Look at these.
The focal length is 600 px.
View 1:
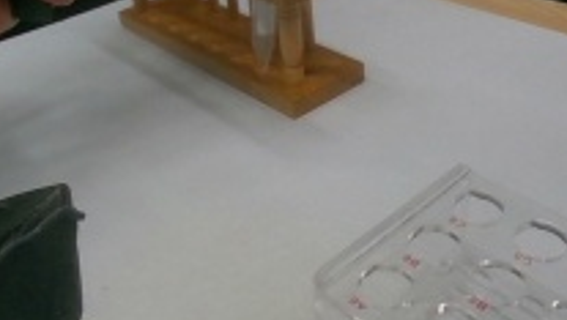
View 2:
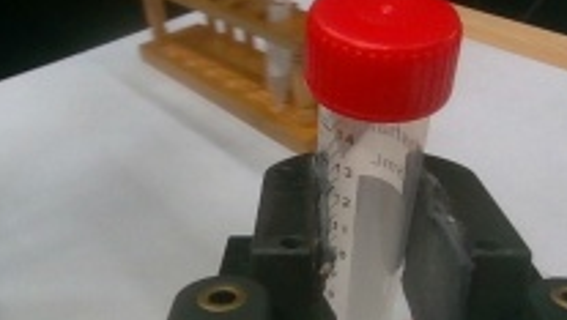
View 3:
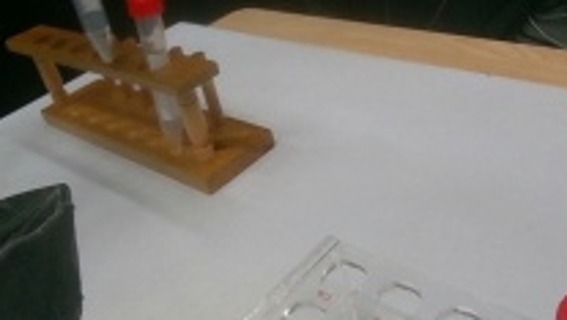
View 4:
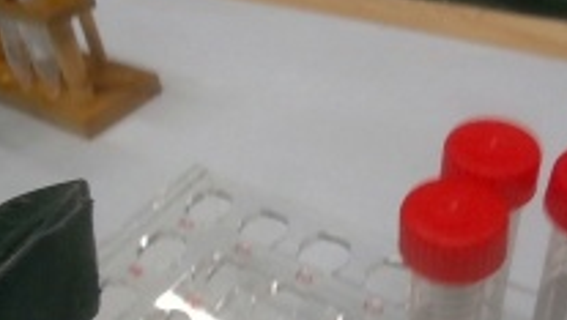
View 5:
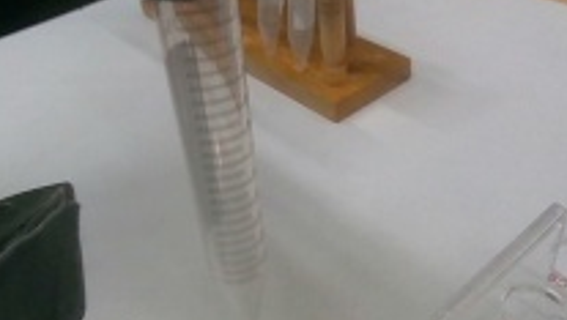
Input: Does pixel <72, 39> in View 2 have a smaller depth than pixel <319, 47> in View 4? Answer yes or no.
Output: No
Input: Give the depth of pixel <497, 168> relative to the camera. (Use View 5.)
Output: 0.307m
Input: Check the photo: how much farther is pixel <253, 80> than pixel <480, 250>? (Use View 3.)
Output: 0.234m
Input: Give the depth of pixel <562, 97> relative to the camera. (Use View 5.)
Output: 0.349m
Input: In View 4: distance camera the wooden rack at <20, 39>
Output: 0.397m
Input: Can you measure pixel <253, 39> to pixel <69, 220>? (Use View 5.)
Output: 0.354m
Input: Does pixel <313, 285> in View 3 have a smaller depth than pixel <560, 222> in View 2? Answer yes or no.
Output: Yes
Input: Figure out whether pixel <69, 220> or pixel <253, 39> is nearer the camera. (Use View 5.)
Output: Pixel <69, 220>
